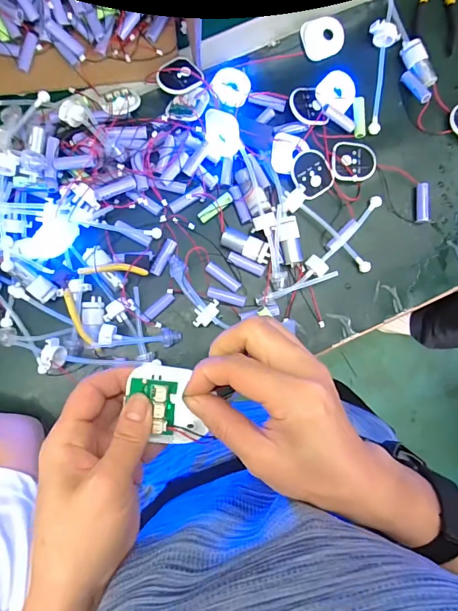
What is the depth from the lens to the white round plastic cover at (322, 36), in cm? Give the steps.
Edge pixels: (321, 17), (321, 61)
Real span parallel to the image plane ≈ 6.0 cm
Span in the image = 61 − 17 = 44 px
Focal length ≈ 410 px
Distance from the camera = focal length × real span ÷ span in the image = 410 × 6.0 ÷ 44 = 55.9 cm
